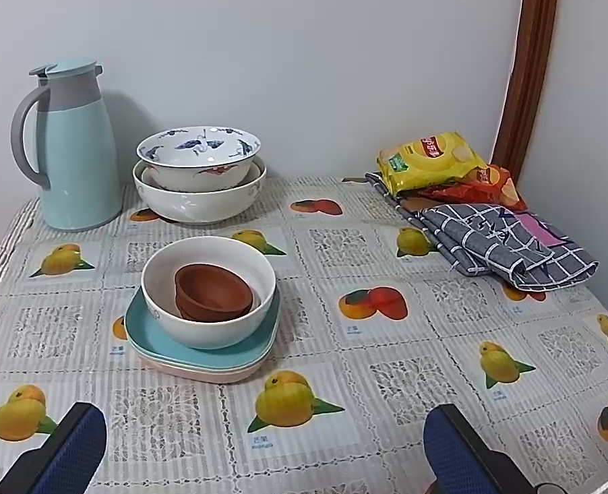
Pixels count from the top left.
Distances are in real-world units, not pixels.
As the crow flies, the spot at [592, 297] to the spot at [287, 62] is 62.6 centimeters.
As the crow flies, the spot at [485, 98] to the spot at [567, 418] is 68.0 centimeters.
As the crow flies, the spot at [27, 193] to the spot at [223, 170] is 38.3 centimeters.
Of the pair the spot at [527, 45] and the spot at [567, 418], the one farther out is the spot at [527, 45].
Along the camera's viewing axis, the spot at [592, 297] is 54.5 centimeters out.
